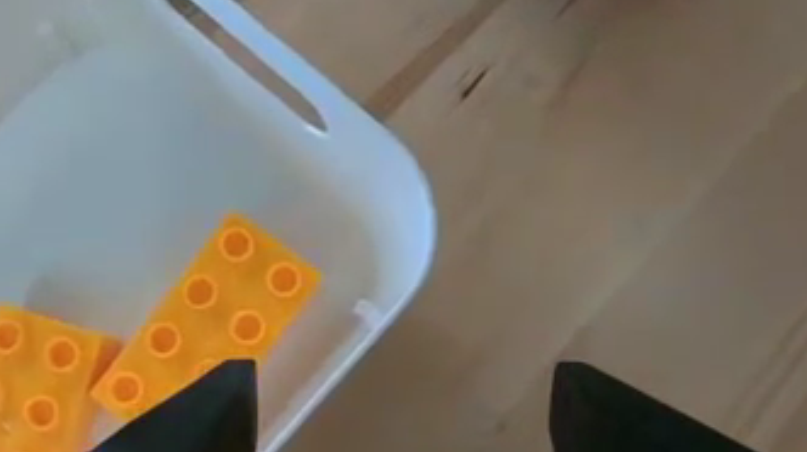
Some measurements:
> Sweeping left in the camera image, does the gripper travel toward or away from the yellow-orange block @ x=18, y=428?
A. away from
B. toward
B
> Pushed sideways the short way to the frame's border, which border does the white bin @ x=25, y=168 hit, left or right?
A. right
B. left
B
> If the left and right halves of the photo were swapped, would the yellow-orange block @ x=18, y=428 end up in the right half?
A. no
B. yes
B
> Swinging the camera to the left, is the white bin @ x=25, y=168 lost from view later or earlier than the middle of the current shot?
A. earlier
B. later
B
